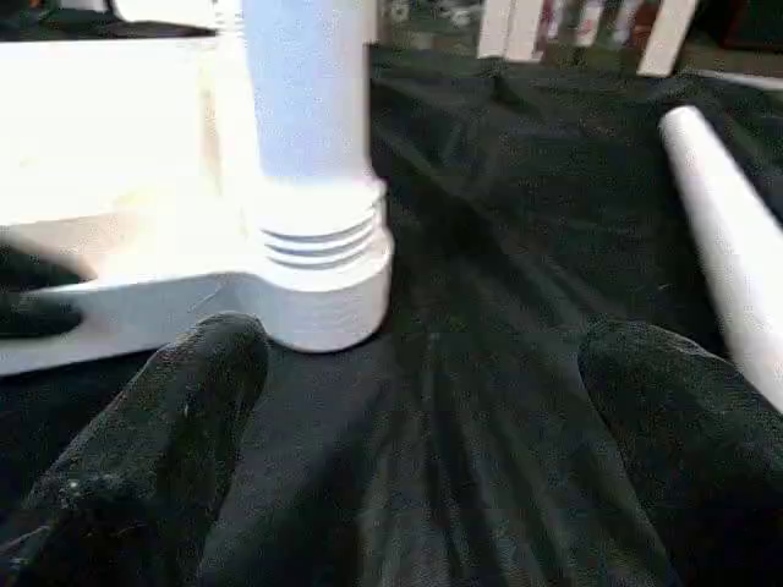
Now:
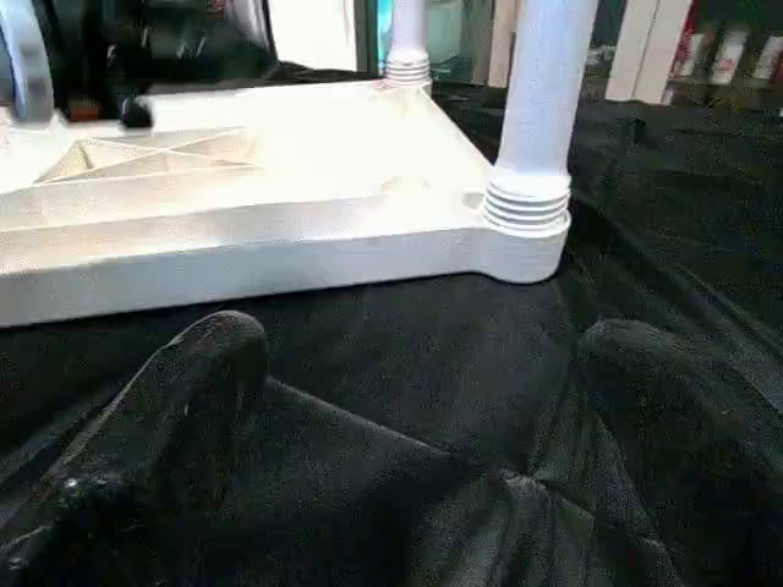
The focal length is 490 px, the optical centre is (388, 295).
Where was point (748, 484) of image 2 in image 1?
on the gripper
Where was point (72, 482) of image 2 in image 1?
on the gripper
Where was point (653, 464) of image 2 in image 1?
on the gripper
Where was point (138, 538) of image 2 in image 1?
on the gripper
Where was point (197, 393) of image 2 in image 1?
on the gripper
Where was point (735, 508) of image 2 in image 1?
on the gripper
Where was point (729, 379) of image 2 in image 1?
on the gripper
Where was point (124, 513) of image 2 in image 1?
on the gripper
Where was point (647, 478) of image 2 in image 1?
on the gripper
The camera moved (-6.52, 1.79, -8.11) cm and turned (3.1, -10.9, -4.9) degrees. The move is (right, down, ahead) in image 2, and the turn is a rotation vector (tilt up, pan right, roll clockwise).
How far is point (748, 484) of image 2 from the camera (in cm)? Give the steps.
In image 1: it moves with the camera, so can't triangulate
Depth by eye ≈ 6.2 cm
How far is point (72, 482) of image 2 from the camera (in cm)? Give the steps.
In image 1: it moves with the camera, so can't triangulate
Depth by eye ≈ 5.6 cm
